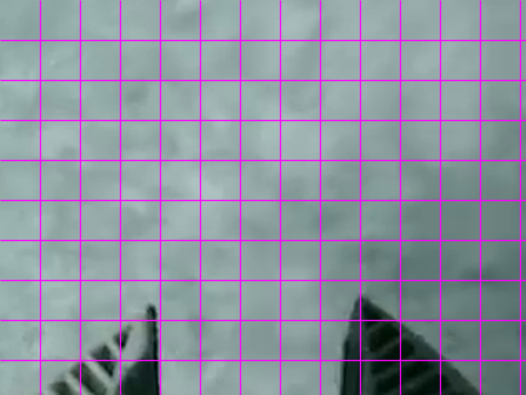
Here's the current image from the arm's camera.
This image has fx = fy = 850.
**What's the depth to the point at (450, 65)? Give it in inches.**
Depth: 7.3in.

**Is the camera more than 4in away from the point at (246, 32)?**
Yes

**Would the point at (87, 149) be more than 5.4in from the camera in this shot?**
Yes

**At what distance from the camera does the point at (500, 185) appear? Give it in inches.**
7.2in, roughly.

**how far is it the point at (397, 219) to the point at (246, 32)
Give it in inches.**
Estimated: 2.1in.

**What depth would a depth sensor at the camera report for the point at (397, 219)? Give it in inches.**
Depth: 7.3in.

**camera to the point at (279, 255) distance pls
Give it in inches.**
Maybe 7.3in.

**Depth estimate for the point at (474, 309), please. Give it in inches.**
It's roughly 7.1in from the lens.

